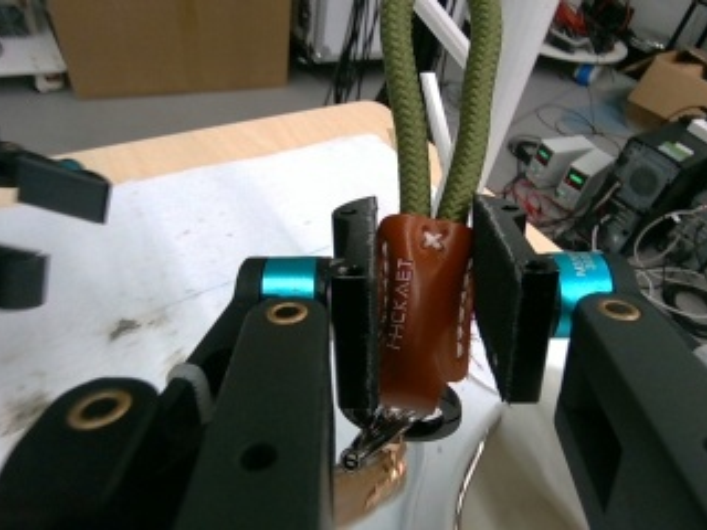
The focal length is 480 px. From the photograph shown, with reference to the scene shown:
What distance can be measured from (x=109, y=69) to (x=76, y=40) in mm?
123

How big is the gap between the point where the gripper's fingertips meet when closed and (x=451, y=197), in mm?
23

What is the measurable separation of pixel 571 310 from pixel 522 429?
0.12 metres

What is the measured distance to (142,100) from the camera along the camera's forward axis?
1.76 meters

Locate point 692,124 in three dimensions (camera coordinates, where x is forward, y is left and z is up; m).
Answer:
(1.346, -1.004, 0.416)

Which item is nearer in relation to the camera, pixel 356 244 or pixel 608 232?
pixel 356 244

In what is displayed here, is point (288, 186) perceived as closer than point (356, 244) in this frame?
No

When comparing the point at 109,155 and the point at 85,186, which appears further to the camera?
the point at 109,155

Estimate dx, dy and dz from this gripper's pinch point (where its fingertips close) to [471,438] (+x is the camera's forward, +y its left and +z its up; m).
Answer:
(0.148, -0.049, -0.089)

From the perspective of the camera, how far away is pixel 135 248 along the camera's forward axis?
1.148 feet

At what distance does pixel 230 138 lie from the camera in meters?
0.47

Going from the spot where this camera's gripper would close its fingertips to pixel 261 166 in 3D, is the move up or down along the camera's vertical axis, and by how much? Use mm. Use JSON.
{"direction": "up", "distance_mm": 96}

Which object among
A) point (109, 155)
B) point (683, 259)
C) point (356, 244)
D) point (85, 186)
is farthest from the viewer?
point (683, 259)

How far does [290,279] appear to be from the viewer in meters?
0.09

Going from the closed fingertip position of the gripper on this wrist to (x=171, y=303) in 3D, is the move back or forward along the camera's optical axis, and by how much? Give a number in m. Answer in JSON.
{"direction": "forward", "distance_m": 0.208}

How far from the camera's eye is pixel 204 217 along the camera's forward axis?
382 millimetres

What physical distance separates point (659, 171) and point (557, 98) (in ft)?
3.83

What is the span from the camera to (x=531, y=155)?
179.1 cm

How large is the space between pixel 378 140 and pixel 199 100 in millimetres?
1507

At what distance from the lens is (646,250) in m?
1.47

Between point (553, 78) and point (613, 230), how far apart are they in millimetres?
1380

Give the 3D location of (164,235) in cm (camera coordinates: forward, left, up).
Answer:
(36.3, 13.8, 2.2)

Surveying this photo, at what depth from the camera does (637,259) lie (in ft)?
4.74

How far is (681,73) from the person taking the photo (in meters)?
2.00

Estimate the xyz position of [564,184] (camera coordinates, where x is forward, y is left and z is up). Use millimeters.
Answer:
(1582, -717, 274)

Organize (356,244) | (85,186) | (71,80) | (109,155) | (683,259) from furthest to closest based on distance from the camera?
1. (71,80)
2. (683,259)
3. (109,155)
4. (85,186)
5. (356,244)

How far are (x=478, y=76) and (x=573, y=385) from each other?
0.222 feet
